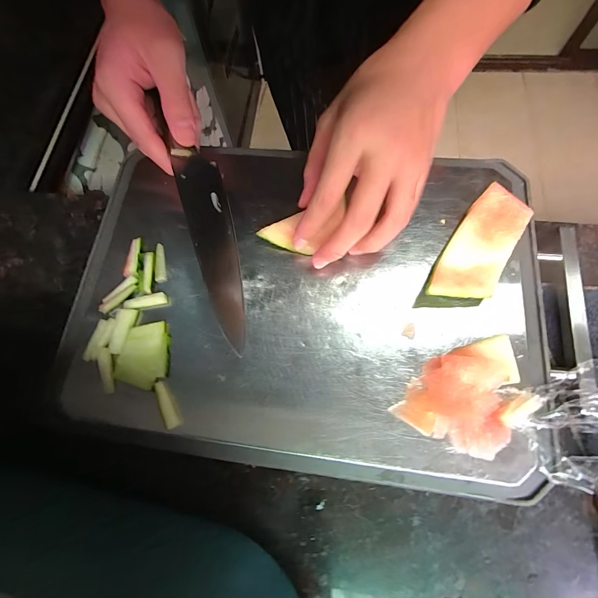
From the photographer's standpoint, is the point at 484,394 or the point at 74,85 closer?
the point at 484,394

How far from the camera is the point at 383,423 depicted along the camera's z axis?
0.719 feet

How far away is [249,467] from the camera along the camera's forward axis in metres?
0.235

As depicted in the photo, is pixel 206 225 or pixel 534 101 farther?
pixel 534 101

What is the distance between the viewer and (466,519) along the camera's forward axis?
21.6 cm

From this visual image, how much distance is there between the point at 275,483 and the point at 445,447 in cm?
12.6

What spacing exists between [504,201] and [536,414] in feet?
0.521

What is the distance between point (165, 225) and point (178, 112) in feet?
0.306

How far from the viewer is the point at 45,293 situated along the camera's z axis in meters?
0.293

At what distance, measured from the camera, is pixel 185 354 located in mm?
243

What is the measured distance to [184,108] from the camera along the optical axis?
0.797ft

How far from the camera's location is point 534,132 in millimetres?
1311

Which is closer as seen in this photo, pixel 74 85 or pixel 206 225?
pixel 206 225

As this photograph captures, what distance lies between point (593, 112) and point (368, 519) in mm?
1812

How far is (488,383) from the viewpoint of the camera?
0.682 feet

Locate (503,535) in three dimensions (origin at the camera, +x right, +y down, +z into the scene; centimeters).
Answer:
(14.1, 16.3, 21.2)

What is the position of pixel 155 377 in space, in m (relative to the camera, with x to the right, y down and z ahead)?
(-0.110, 0.060, 0.237)

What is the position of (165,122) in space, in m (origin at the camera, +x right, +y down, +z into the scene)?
(-0.108, -0.143, 0.249)

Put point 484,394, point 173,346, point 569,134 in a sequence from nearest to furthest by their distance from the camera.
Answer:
point 484,394 → point 173,346 → point 569,134

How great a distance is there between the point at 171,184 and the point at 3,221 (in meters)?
0.194

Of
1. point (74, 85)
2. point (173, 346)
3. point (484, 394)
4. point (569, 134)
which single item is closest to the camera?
point (484, 394)

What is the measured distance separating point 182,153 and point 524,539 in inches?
14.91

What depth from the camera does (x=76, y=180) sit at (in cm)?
43.7
